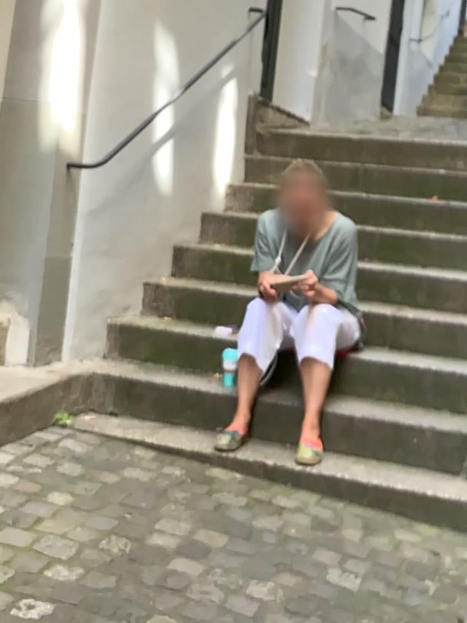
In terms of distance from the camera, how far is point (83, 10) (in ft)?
13.4

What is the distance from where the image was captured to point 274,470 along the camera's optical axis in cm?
375

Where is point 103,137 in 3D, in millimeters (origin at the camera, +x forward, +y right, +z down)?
(4598, -573, -765)

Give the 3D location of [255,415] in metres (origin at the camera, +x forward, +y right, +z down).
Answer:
(4.17, 0.09, 0.41)

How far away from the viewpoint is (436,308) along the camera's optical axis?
4.58 metres

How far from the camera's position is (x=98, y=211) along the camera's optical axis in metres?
4.53

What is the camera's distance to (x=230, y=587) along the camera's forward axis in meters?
2.87

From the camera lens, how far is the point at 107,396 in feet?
14.2

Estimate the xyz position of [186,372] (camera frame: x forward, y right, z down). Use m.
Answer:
(4.47, -0.20, 0.25)

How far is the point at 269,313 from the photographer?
399 centimetres

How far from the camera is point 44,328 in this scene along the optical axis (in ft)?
14.2

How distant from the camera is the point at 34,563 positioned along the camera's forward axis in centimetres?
284
